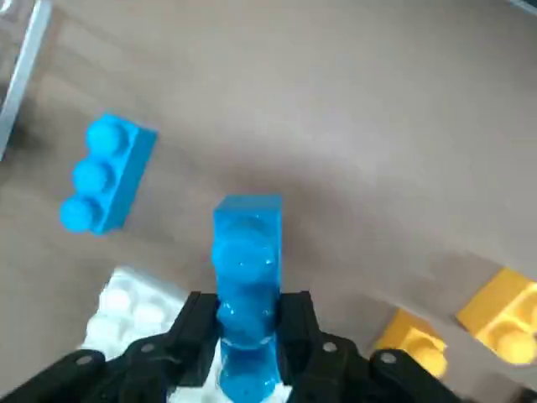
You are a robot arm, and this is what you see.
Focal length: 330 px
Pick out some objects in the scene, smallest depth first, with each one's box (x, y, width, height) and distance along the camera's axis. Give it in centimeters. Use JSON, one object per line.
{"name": "yellow toy brick", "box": [457, 267, 80, 97], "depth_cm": 25.3}
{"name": "yellow toy brick", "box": [375, 309, 72, 69], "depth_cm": 26.3}
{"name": "white toy brick", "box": [81, 267, 209, 136], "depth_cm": 27.5}

